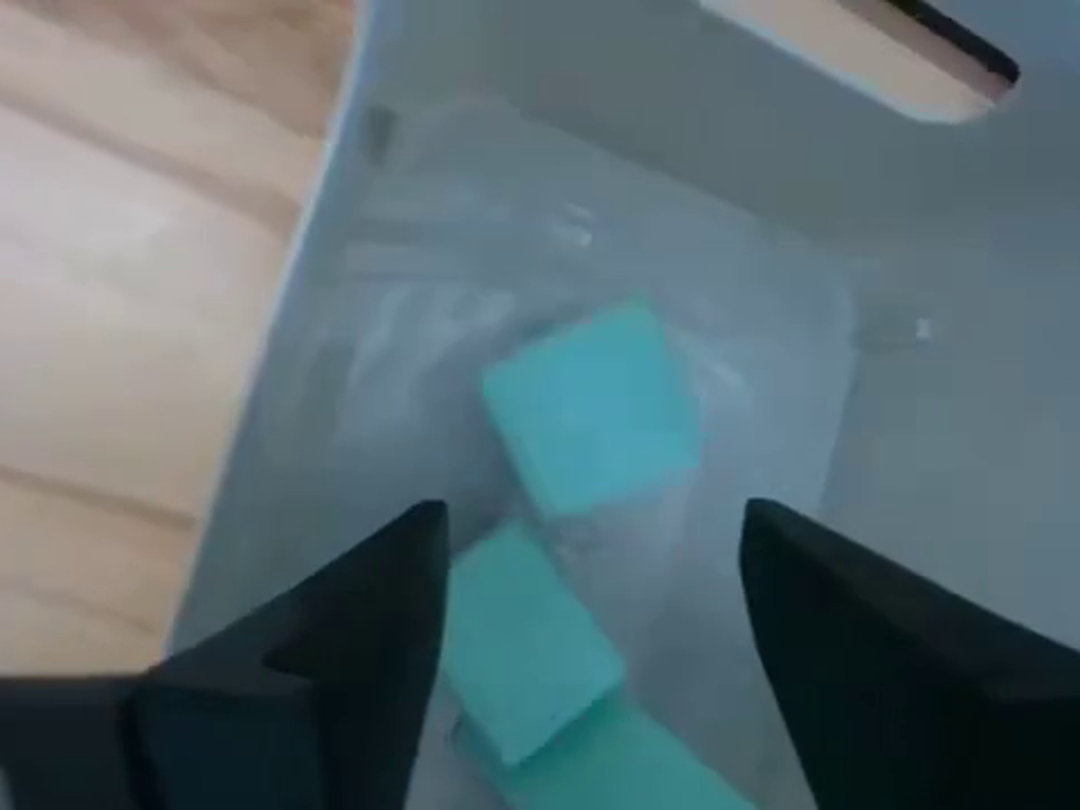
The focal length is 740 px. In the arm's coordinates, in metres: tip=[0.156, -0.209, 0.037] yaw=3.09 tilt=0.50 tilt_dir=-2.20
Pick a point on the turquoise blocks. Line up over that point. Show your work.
Turquoise blocks: at (581, 417)
Where the gripper would land: (508, 507)
Gap right in the image ≈ 0.007 m
Gap up in the image ≈ 0.018 m
Image right, in the arm's axes = (cos(yaw), sin(yaw)) = (cos(3.09), sin(3.09)) = (-0.999, 0.052)
Image up, in the arm's axes = (-sin(yaw), cos(yaw)) = (-0.052, -0.999)
Move = gap right × image right + gap up × image up = 0.007 × (-0.999, 0.052) + 0.018 × (-0.052, -0.999) = (-0.008, -0.018) m
Goal = tip + move = (0.156, -0.209) + (-0.008, -0.018) = (0.148, -0.227) m
Length of the move = √((-0.008)² + (-0.018)²) = 0.01970 m
Already lined up (within 0.02 m)? 0.01970 < 0.02, so yes
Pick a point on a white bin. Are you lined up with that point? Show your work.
White bin: at (1027, 363)
Where the gripper would land: (508, 507)
Gap right in the image ≈ 0.104 m
Gap up in the image ≈ 0.030 m
Image right, in the arm's axes = (cos(yaw), sin(yaw)) = (cos(3.09), sin(3.09)) = (-0.999, 0.052)
Image up, in the arm's axes = (-sin(yaw), cos(yaw)) = (-0.052, -0.999)
Move = gap right × image right + gap up × image up = 0.104 × (-0.999, 0.052) + 0.030 × (-0.052, -0.999) = (-0.105, -0.025) m
Goal = tip + move = (0.156, -0.209) + (-0.105, -0.025) = (0.051, -0.234) m
Length of the move = √((-0.105)² + (-0.025)²) = 0.108 m
Lined up (within 0.02 m)? 0.108 ≥ 0.02, so no
